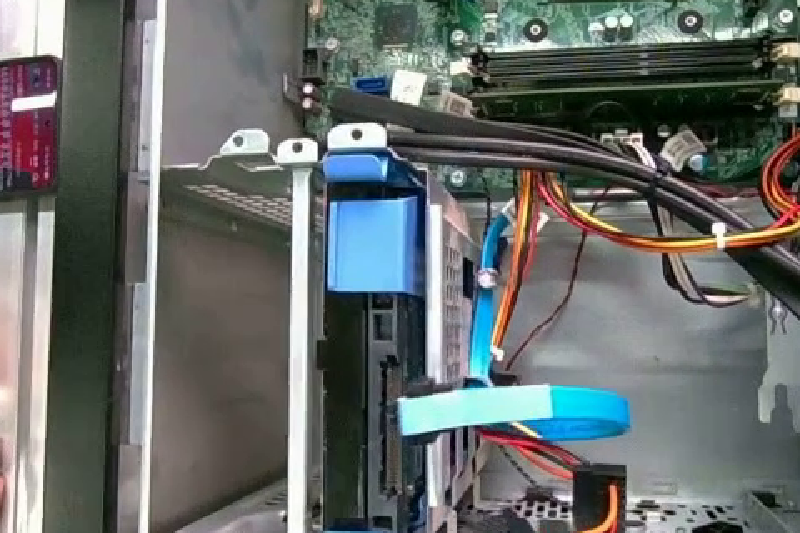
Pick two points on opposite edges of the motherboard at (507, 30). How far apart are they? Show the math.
Actual size ≈ 24.3 cm
Opposite edges: (309, 30), (799, 30)
Apparent size = 799 - 309 = 490 px
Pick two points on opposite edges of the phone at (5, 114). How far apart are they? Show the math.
Actual size ≈ 7.7 cm
Opposite edges: (5, 62), (5, 197)
Apparent size = 197 - 62 = 135 px
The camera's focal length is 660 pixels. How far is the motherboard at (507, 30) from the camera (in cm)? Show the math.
Depth = focal length * actual size / apparent size = 660 * 24.3 / 490 = 32.7 cm
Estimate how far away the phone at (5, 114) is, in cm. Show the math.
Depth = focal length * actual size / apparent size = 660 * 7.7 / 135 = 37.6 cm
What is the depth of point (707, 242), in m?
0.225
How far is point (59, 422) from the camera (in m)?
0.175
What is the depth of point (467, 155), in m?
0.253
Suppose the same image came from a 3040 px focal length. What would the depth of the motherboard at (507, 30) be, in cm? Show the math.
Depth = focal length * actual size / apparent size = 3040 * 24.3 / 490 = 150.8 cm
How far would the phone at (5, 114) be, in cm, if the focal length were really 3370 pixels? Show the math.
Depth = focal length * actual size / apparent size = 3370 * 7.7 / 135 = 192.2 cm
